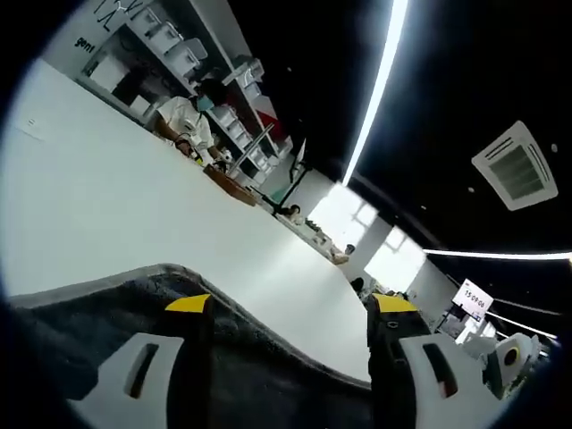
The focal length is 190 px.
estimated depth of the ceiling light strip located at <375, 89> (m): 1.6
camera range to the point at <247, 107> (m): 2.6
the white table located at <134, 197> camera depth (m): 0.2
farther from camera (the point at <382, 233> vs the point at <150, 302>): point at <382, 233>
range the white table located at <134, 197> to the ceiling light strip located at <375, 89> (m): 2.3
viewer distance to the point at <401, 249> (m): 4.9
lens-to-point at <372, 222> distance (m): 5.2
